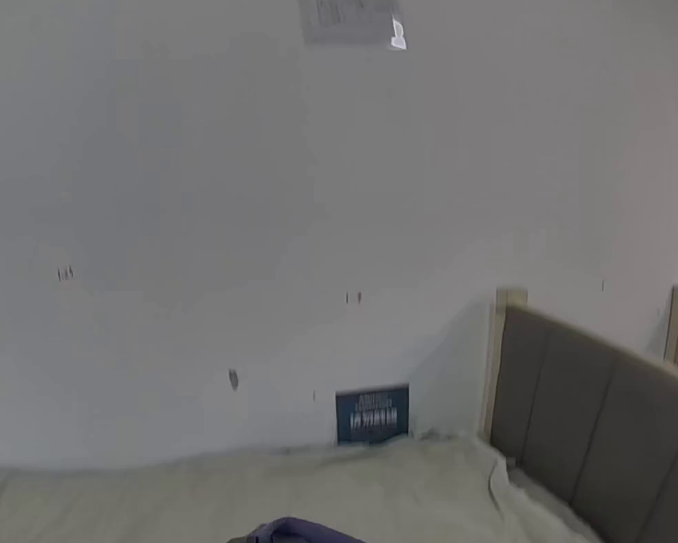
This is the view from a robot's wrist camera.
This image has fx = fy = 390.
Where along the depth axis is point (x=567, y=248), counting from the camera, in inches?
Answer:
approximately 36.5 inches
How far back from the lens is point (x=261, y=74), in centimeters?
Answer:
approximately 74.5 centimeters
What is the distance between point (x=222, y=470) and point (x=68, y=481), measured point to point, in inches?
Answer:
approximately 14.9 inches
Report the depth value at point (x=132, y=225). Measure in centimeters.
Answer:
approximately 71.8 centimeters
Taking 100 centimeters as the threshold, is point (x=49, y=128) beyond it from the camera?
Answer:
no
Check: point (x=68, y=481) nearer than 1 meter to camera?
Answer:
yes
